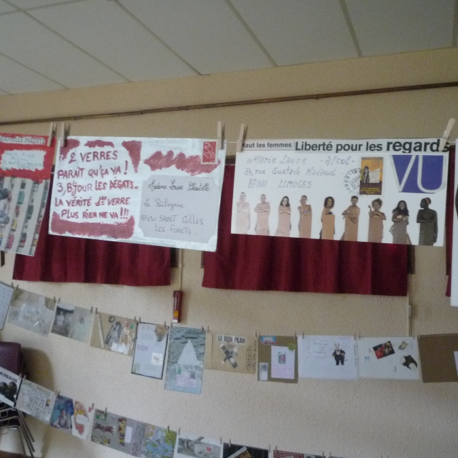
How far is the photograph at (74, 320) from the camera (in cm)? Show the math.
Edge pixels: (53, 317), (91, 326)
Real span ≈ 17.5 cm
Span in the image = √((91 − 53)² + (326 − 317)²) = 39 px
Focal length ≈ 500 px
Depth = focal length × real span / span in the image = 500 × 17.5 / 39 = 224.4 cm
